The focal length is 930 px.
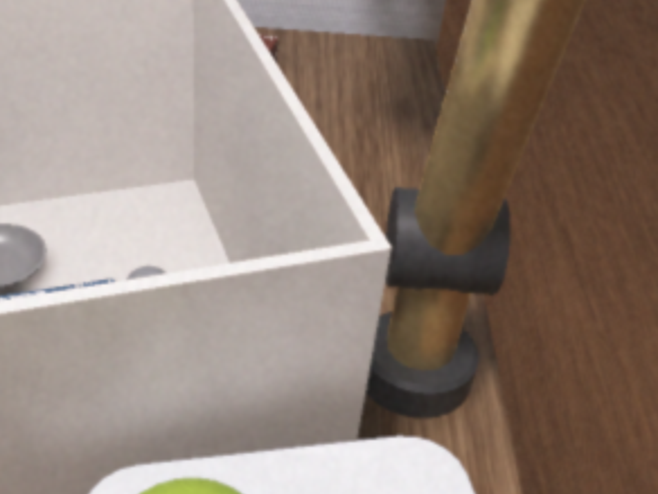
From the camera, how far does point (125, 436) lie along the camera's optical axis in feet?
1.583

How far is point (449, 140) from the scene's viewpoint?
51.2 cm

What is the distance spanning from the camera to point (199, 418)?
49.4 centimetres

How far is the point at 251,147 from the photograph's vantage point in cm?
65.3

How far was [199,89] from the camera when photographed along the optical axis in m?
0.779

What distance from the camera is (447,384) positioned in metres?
0.651

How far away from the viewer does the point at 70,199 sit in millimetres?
821

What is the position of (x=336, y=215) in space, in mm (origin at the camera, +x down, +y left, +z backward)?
(-17, -4, -508)

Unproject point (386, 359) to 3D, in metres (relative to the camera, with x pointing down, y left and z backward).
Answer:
(0.080, -0.041, -0.663)

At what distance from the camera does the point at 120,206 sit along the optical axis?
82.0 centimetres

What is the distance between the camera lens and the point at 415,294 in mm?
620
